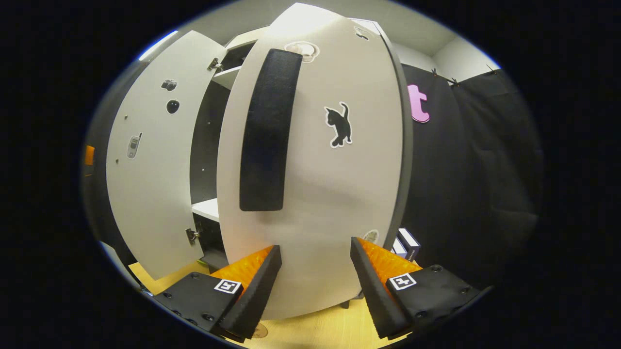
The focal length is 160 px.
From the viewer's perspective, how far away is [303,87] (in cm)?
14.9

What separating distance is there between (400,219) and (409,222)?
530 millimetres

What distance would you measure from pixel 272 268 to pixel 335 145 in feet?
0.52

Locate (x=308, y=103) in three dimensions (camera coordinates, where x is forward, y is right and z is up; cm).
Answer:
(15.4, -0.3, 9.4)

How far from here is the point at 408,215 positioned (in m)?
0.62

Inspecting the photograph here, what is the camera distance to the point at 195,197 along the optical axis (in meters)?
0.32

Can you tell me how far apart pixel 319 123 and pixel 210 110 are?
37.2cm

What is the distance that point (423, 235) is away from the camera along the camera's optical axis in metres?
0.61

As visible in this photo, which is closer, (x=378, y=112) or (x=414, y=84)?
(x=378, y=112)

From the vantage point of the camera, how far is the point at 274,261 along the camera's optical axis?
12.0 centimetres

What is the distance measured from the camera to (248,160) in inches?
4.35

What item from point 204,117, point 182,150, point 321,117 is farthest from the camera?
point 204,117

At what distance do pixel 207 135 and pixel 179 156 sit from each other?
0.12m

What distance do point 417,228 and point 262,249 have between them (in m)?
0.79

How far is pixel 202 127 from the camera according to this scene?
1.041ft

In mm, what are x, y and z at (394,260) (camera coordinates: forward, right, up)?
(89, 63, -71)

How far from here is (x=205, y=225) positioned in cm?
35.9

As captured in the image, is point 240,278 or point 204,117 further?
point 204,117

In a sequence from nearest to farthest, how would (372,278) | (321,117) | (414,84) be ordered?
(372,278)
(321,117)
(414,84)

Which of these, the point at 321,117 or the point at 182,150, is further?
the point at 182,150

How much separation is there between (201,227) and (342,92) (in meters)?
0.49

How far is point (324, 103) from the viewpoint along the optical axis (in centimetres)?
16.1

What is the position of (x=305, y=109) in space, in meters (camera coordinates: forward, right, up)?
(0.153, -0.006, 0.086)
